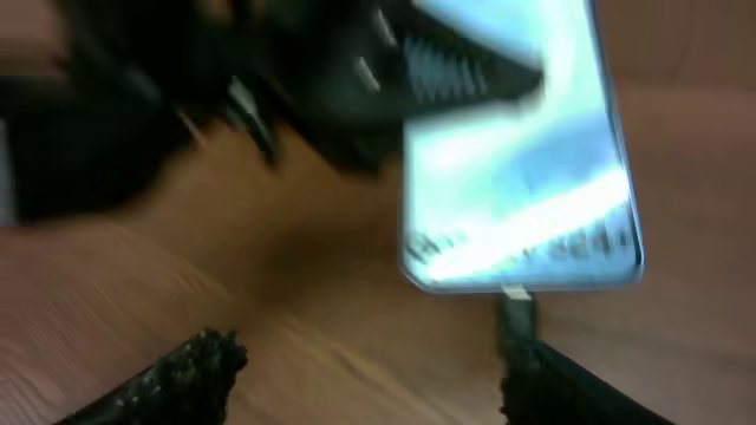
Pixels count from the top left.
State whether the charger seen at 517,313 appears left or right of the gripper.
For the charger seen at 517,313, it's right.
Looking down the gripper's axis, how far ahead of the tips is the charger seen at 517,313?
Roughly 3.3 cm.
